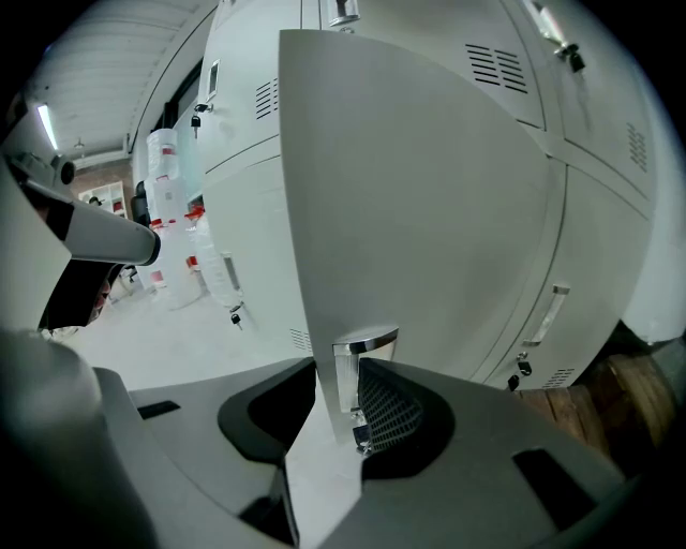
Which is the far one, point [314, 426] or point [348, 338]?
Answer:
It's point [314, 426].
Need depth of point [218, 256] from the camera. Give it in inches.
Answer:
Approximately 13.2 inches.
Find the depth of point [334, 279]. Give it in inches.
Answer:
About 3.6 inches.
